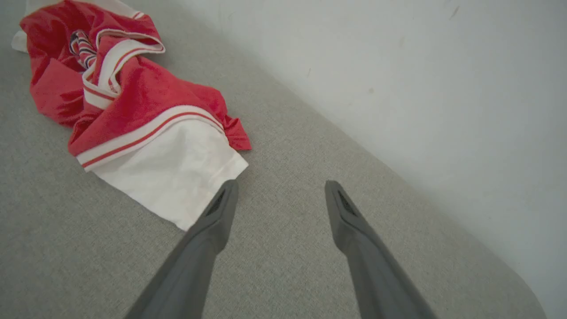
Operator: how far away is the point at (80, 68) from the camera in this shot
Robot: 253 millimeters
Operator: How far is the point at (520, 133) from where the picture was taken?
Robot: 291 millimeters
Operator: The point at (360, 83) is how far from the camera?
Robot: 396 millimeters
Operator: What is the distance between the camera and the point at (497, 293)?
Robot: 290 millimeters
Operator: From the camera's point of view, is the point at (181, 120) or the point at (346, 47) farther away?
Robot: The point at (346, 47)
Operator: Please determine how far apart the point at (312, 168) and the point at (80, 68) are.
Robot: 312 millimeters
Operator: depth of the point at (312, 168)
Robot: 298 millimeters
